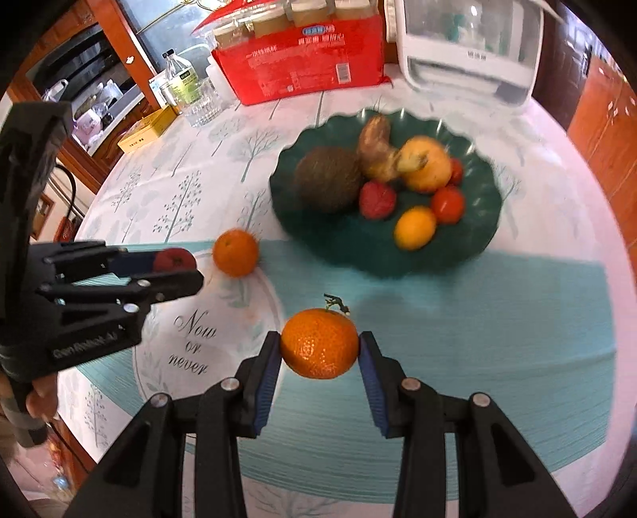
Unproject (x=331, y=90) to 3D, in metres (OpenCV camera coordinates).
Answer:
(0.023, -0.341, 0.358)

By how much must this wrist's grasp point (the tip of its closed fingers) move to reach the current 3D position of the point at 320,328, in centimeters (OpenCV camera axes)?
(-0.1, -1.3, -2.5)

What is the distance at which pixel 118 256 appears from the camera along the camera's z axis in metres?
0.12

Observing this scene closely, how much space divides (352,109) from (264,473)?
1.541 feet

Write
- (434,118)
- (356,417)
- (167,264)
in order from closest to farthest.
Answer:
(167,264) < (356,417) < (434,118)

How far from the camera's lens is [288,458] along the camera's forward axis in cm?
15.7

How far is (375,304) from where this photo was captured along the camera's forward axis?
197mm

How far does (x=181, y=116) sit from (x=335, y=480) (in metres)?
0.78

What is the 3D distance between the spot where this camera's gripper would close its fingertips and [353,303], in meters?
0.08

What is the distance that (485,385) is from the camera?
149 millimetres

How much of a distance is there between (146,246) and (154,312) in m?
0.11

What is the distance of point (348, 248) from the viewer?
0.20 m

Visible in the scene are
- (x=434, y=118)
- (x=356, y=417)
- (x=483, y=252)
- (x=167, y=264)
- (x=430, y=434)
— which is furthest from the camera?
(x=434, y=118)

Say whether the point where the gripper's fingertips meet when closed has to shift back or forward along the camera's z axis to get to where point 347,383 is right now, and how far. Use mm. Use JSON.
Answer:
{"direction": "forward", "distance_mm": 46}

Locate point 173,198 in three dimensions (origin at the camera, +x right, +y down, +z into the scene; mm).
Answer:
(-225, -117, 313)

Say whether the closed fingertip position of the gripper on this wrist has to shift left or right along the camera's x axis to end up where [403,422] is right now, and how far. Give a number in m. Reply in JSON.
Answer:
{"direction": "right", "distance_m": 0.025}

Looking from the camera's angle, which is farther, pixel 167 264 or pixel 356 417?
pixel 356 417

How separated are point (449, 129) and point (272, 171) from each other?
0.758ft

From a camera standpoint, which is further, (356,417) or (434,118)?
(434,118)

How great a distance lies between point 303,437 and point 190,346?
13.9cm

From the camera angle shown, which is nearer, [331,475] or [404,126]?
[331,475]

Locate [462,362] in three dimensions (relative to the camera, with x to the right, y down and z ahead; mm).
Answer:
(115, 71, 162)

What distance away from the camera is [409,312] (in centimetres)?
18.8

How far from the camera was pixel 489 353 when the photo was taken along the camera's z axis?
0.16 metres

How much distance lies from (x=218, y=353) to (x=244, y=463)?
0.11 m

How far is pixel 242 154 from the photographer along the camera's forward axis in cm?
31.6

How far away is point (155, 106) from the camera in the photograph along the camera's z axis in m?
0.50
